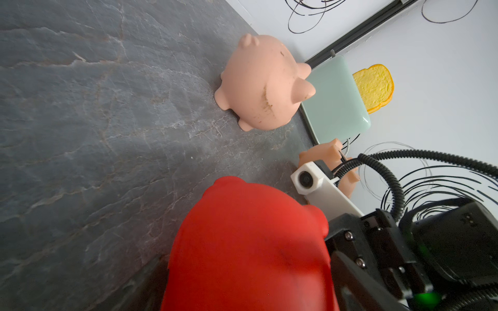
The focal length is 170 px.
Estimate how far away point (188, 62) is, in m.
0.219
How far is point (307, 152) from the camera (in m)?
0.368
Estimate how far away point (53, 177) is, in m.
0.097
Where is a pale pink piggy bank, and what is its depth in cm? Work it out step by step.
Position in the image: (263, 90)
Edge pixels: (229, 59), (294, 113)
Apparent size = sqrt((294 - 229)^2 + (113 - 59)^2) = 85 px
Physical size: about 10.5 cm
Distance from the camera = focal length * physical size / apparent size = 170 * 10.5 / 85 = 21.0 cm
